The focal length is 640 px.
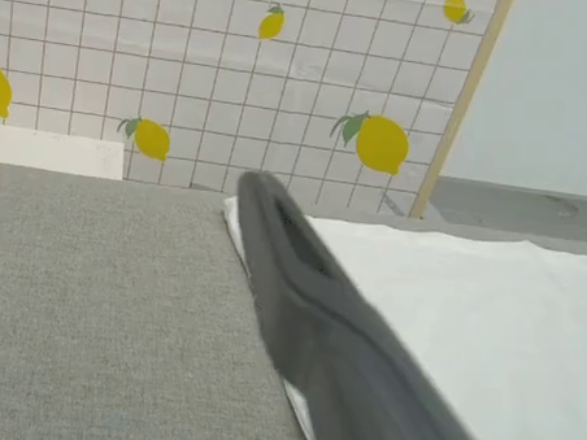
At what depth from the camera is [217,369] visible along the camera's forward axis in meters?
0.301

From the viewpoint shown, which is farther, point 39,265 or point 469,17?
point 469,17

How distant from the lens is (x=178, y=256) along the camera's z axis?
1.215ft

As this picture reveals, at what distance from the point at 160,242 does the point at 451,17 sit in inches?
27.43

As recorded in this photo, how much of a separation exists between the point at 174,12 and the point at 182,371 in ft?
2.188

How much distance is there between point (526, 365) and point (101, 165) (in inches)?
25.18

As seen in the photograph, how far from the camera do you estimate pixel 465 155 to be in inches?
50.46

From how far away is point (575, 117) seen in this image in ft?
4.210

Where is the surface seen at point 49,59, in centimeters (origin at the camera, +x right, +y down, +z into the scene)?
(-33.3, -22.7, 84.3)

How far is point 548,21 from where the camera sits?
1166mm

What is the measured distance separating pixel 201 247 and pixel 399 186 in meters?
0.726

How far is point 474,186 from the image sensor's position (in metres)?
1.334

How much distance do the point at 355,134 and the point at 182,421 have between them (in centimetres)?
78.3

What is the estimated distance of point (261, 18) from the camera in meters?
0.885

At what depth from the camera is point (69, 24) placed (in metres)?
0.824

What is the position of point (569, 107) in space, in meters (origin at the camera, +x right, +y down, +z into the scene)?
(0.454, -0.199, 1.268)

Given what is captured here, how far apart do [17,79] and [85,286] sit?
0.642 m

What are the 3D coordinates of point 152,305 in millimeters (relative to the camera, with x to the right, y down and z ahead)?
(-70, 44, 325)

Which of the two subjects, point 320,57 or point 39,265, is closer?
point 39,265

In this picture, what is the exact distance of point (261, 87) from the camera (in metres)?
0.941
